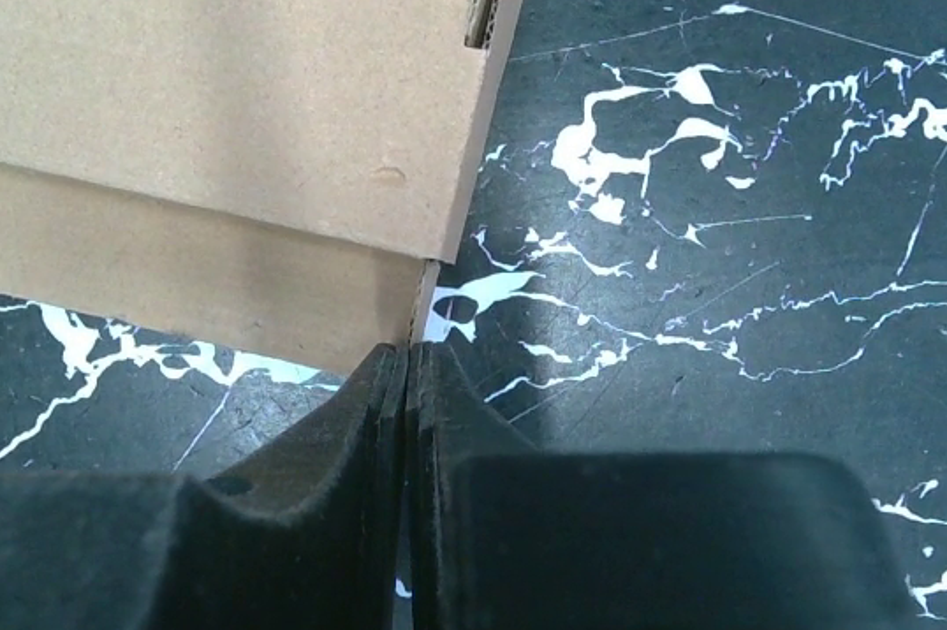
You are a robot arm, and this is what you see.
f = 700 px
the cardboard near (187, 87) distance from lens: 0.133 m.
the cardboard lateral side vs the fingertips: Left.
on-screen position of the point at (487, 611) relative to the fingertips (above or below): Below.
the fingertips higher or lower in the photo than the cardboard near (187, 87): Lower.
